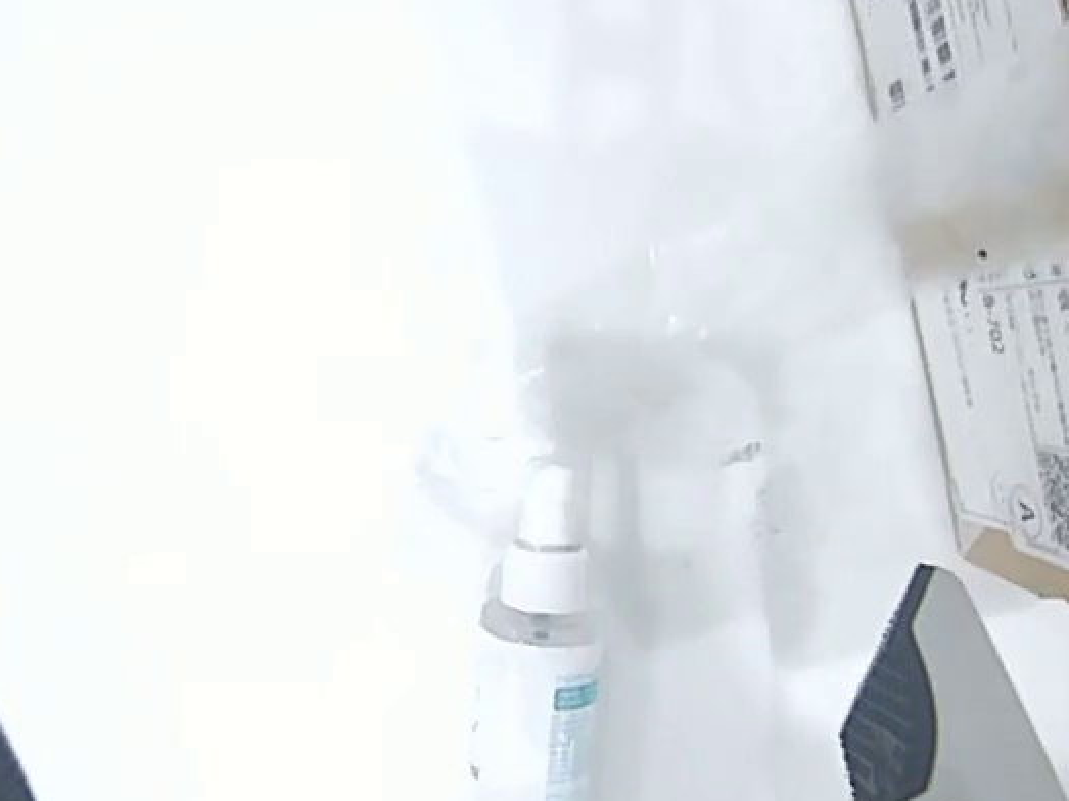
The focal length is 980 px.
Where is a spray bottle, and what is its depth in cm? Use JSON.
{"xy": [540, 718], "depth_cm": 29.5}
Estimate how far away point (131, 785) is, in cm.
34.7
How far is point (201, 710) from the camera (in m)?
0.341
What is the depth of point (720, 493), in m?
0.316
